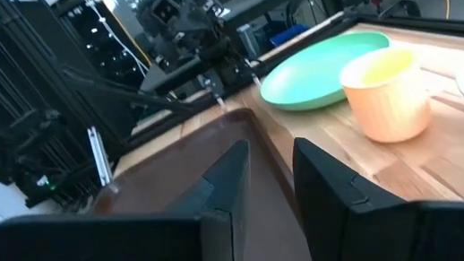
If this photo were rotated a quarter turn anticlockwise, which part would the cup end up in, top or bottom? top
Which thirds line would the cup have to cross the centre of the frame to reach: right or left? left
